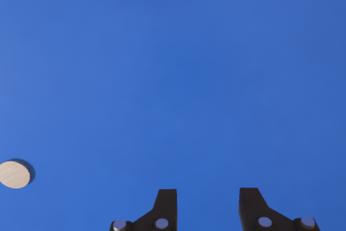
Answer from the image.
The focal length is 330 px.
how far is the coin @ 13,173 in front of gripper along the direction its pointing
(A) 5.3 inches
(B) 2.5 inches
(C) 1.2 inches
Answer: (B)
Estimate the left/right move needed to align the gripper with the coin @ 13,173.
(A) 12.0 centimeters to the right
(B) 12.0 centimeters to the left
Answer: (B)
